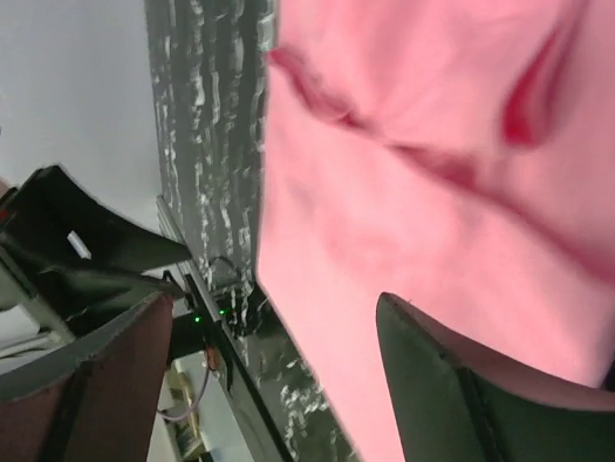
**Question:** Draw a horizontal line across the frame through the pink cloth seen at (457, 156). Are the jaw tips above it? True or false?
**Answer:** False

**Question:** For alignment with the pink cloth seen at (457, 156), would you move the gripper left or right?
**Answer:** Right

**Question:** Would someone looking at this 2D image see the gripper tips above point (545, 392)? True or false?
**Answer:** True

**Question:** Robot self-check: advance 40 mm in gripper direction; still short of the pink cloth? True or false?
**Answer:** True

